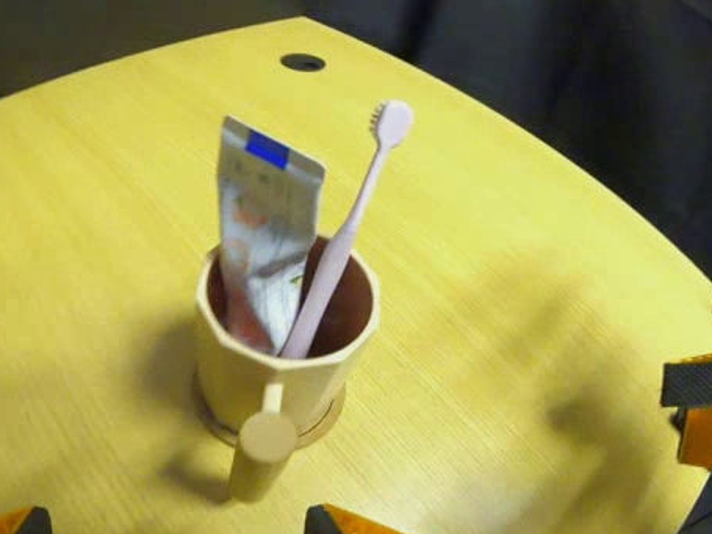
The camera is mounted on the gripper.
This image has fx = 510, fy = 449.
Of the two, pixel (x=202, y=462) and pixel (x=288, y=127), which one is farther back? Answer in JSON.
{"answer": "pixel (x=288, y=127)"}
Which sits further from the lens, pixel (x=388, y=470) or the cup? Answer in JSON.
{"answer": "pixel (x=388, y=470)"}
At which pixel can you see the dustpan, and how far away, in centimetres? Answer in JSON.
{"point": null, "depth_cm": null}
Hey, which is nearer the camera, pixel (x=327, y=111) or pixel (x=301, y=378)? Answer in JSON.
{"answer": "pixel (x=301, y=378)"}
Locate a coaster with one point. Answer in JSON.
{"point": [329, 422]}
